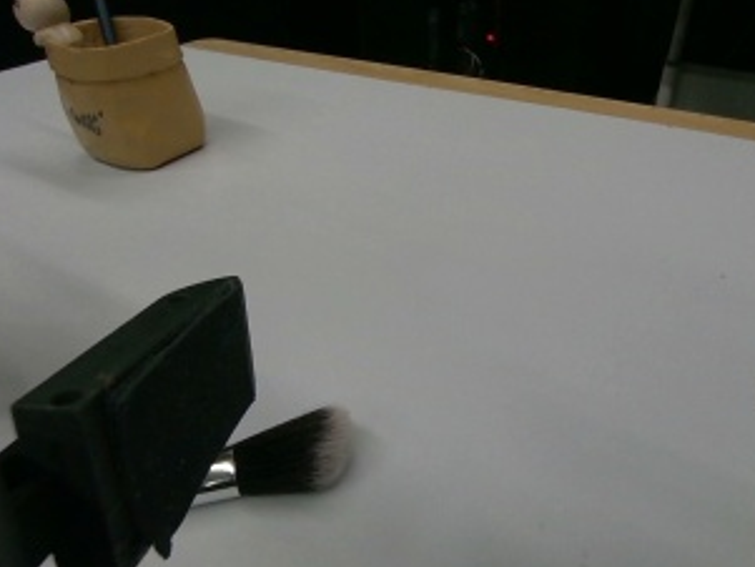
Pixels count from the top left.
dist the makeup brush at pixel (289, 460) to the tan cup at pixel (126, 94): 272 millimetres.
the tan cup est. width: 75 millimetres.
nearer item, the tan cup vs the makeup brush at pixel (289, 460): The makeup brush.
